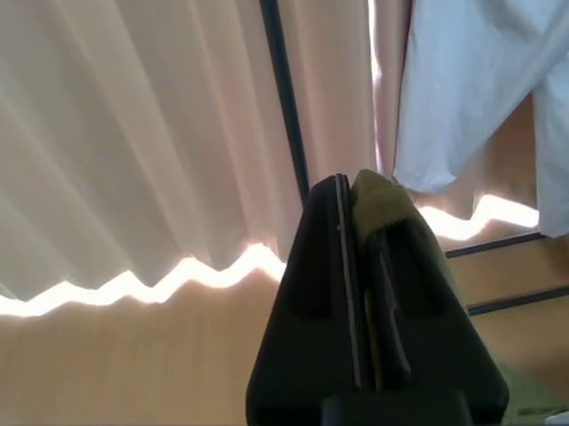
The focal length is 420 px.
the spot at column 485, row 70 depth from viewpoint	672 mm.
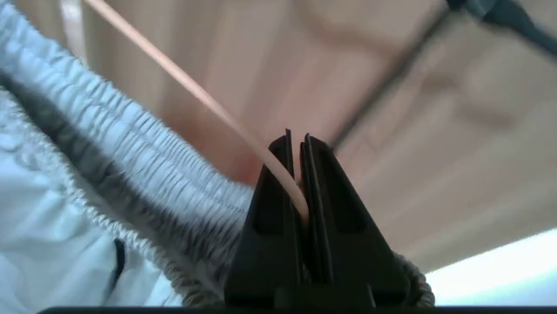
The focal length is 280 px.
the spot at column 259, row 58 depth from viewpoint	615 mm.
